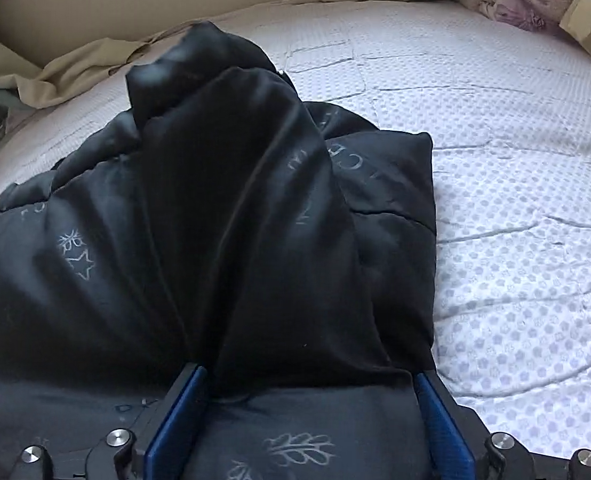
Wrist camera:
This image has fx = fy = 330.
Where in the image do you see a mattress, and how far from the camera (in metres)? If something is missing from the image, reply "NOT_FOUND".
column 580, row 273, 0.11 m
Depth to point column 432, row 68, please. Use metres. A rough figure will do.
approximately 0.25 m
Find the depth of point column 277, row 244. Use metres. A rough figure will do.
approximately 0.10 m
